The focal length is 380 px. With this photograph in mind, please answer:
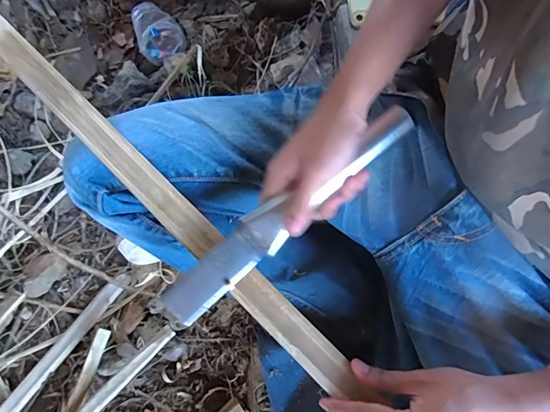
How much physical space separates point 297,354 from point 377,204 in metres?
0.160

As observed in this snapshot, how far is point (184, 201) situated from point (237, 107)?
115 millimetres

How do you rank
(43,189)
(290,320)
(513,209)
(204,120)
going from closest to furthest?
(513,209) < (290,320) < (204,120) < (43,189)

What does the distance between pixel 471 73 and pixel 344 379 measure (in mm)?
274

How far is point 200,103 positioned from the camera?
407mm

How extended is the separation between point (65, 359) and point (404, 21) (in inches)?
23.20

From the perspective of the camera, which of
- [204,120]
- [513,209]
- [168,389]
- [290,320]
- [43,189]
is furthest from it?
[43,189]

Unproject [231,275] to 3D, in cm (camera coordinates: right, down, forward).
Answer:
(-3.8, 6.2, 34.8)

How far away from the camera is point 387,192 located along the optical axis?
0.375 metres

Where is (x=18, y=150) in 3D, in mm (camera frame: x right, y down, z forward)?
(-400, -87, 625)

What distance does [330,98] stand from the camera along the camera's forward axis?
33.2 centimetres

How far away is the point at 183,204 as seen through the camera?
14.38 inches

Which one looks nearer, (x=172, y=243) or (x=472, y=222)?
(x=472, y=222)

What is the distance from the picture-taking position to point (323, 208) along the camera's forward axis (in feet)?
1.131

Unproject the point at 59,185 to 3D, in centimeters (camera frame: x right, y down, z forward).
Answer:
(-33.4, -3.1, 62.0)

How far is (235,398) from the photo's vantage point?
1.743 feet

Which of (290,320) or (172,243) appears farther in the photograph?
(172,243)

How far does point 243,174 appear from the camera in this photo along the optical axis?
383 millimetres

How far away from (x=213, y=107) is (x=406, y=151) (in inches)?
7.89

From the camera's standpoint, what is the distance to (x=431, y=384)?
31.5 centimetres

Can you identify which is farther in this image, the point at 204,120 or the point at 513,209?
the point at 204,120

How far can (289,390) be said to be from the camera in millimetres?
425

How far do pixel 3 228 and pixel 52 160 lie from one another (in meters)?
0.123
